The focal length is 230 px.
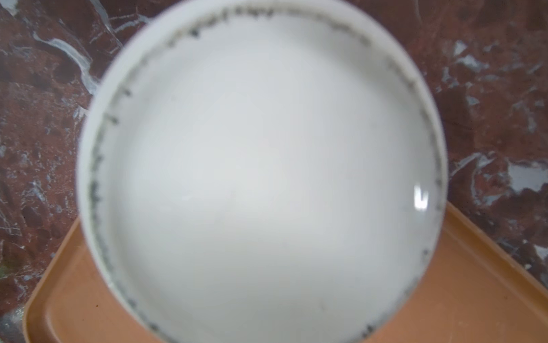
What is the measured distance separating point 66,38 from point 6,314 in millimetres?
219

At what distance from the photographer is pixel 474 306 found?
12.6 cm

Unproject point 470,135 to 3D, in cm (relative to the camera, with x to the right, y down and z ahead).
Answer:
(10.2, -1.7, 12.1)

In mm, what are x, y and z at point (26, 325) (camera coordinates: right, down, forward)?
(-188, 109, 166)

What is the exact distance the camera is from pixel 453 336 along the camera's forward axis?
129 millimetres

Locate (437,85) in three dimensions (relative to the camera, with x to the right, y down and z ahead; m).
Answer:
(0.085, -0.042, 0.121)

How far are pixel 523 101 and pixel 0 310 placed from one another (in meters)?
0.392

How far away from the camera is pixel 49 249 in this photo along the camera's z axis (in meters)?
0.171

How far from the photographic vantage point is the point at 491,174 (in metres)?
0.121

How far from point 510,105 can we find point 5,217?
0.340m

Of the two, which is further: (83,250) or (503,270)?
(83,250)

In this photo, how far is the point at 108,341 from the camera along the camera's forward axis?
0.168 m

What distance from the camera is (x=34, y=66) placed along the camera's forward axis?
6.14 inches

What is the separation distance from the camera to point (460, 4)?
11.6 centimetres

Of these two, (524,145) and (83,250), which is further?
(83,250)

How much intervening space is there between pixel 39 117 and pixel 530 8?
293 millimetres

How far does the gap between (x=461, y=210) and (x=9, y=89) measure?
303mm

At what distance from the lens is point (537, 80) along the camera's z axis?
114mm

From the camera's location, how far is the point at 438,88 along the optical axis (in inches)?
4.75

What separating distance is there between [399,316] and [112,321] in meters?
0.199
